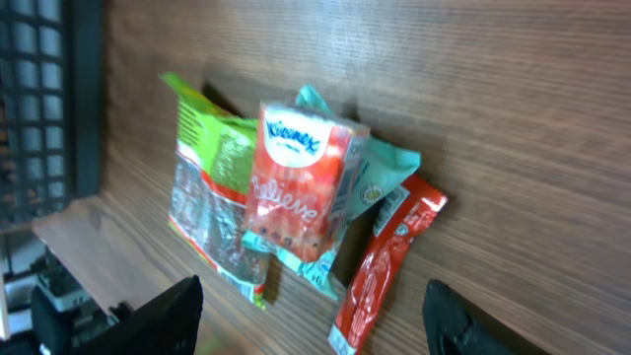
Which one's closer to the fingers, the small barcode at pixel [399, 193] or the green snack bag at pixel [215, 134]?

The small barcode.

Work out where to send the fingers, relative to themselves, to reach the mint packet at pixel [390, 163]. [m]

0.042 meters right, 0.006 meters up and 0.089 meters forward.

